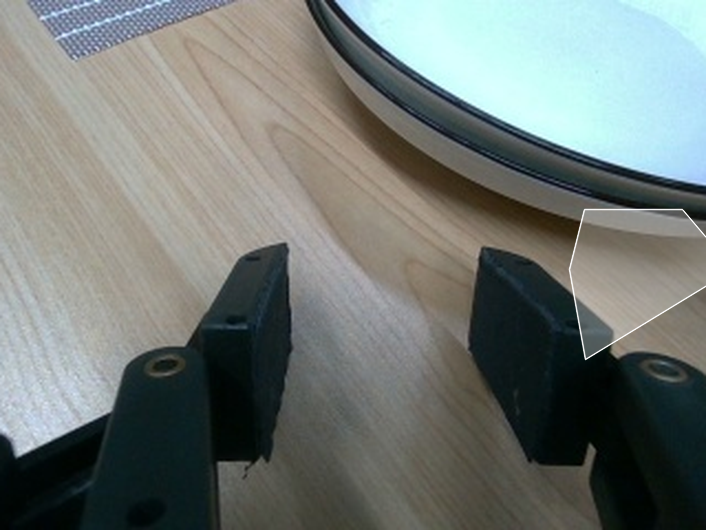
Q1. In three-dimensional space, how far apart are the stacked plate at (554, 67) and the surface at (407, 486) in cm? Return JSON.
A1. {"answer_cm": 13.5}

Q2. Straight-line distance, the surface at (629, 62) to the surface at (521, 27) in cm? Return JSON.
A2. {"answer_cm": 3.7}

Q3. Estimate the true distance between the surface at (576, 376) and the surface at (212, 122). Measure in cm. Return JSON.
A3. {"answer_cm": 11.8}

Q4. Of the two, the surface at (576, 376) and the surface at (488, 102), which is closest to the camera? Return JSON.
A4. {"answer": "surface at (576, 376)"}

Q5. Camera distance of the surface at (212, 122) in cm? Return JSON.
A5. {"answer_cm": 14.1}

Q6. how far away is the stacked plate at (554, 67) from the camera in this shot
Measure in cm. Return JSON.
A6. {"answer_cm": 15.6}

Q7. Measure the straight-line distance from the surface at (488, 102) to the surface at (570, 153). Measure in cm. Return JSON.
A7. {"answer_cm": 5.8}

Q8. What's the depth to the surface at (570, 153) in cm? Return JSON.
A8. {"answer_cm": 9.3}

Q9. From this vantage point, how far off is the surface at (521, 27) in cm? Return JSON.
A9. {"answer_cm": 16.4}

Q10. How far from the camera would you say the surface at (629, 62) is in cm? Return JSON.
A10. {"answer_cm": 16.1}

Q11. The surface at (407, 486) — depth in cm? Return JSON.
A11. {"answer_cm": 9.6}

